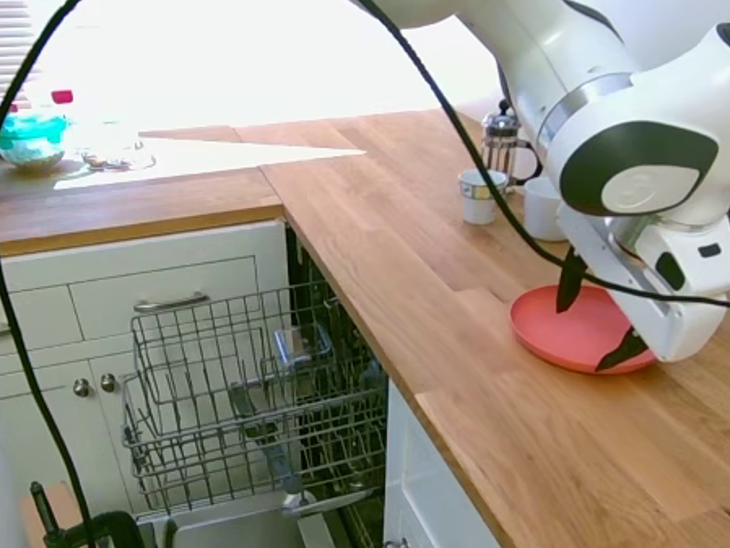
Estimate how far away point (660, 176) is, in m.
0.43
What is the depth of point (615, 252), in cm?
59.3
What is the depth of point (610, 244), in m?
0.60
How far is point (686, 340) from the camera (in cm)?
53.6
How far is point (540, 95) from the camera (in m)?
0.47
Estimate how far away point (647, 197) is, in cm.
45.0
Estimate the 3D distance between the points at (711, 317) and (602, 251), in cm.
12.2
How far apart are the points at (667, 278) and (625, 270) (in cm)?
6.9
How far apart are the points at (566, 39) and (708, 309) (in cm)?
24.7
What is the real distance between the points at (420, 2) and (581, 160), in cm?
17.8
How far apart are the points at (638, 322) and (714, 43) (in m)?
0.25
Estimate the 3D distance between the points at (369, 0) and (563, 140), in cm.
19.0
